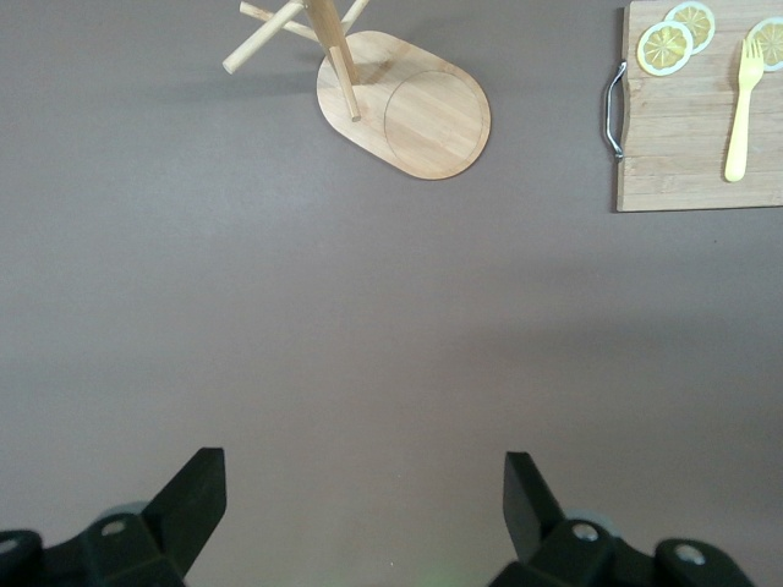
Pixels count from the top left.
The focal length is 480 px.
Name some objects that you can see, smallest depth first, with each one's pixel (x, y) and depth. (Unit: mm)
1. yellow fork: [751, 61], 540 mm
2. lemon slice: [663, 49], 543 mm
3. wooden cutting board: [677, 127], 562 mm
4. wooden mug rack: [404, 104], 572 mm

